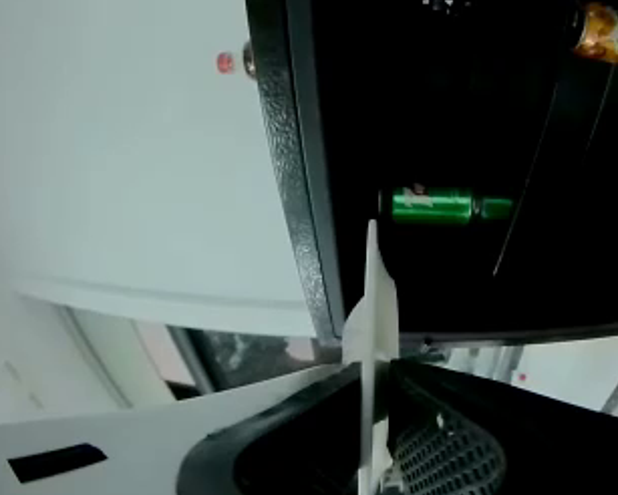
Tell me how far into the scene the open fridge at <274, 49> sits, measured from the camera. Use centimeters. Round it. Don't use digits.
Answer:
thirteen centimetres
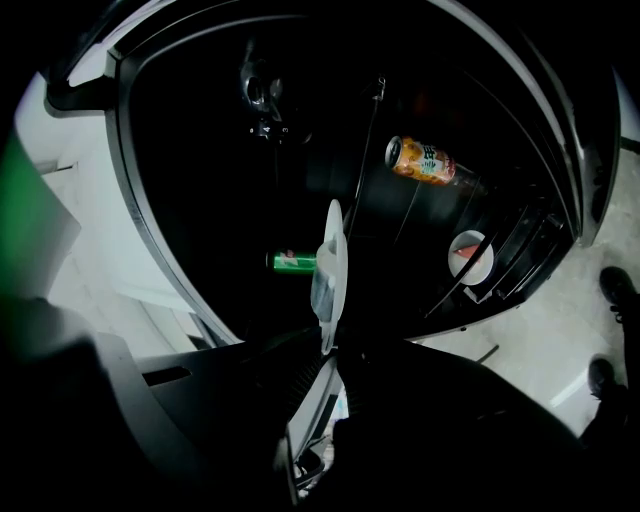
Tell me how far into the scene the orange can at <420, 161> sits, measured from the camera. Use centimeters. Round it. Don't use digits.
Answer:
eighteen centimetres
